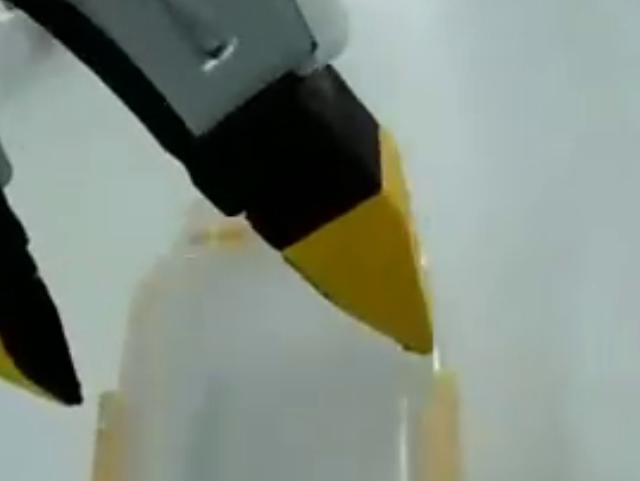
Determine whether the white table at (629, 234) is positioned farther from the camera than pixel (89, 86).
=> Nope
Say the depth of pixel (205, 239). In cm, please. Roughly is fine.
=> Around 27 centimeters
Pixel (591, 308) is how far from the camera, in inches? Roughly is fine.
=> Around 8 inches
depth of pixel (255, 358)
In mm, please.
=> Around 227 millimeters
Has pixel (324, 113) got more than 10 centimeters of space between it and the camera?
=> Nope
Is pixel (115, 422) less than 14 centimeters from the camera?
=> Nope
